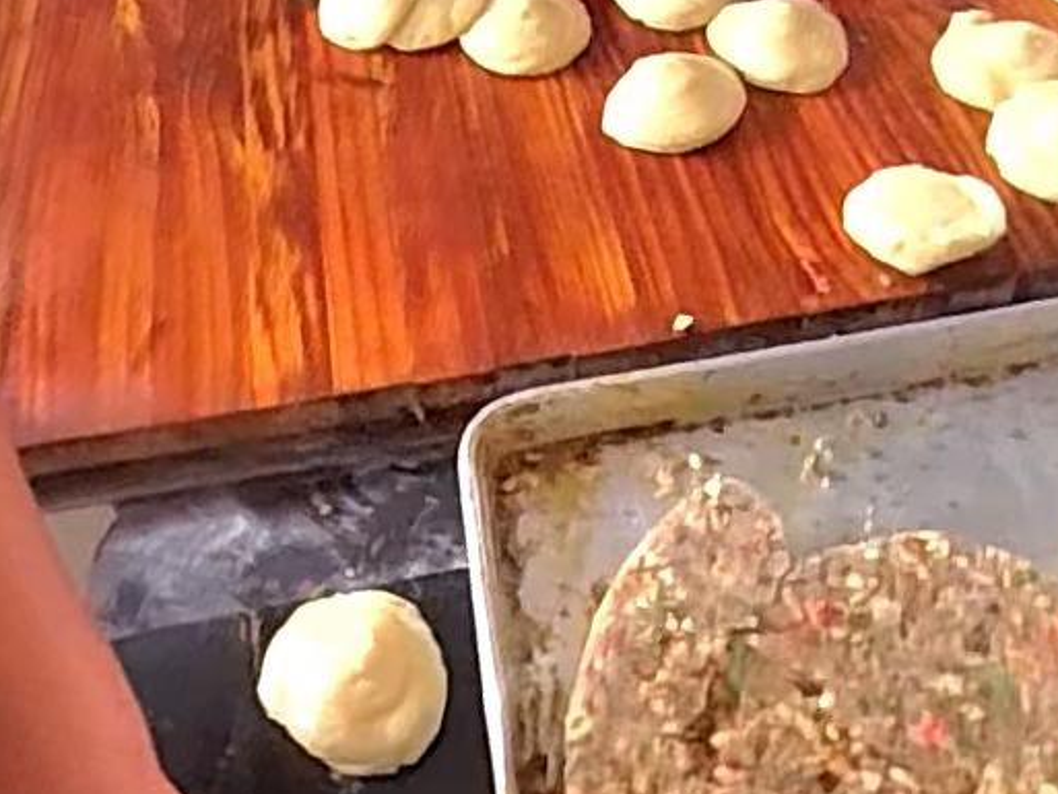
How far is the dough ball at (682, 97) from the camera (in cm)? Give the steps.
Edges: (603, 102), (747, 102)
True size: about 8.7 cm
Apparent size = 747 - 603 = 144 px
Focal length: about 1180 px
Depth = focal length * true size / apparent size = 1180 * 8.7 / 144 = 71.3 cm
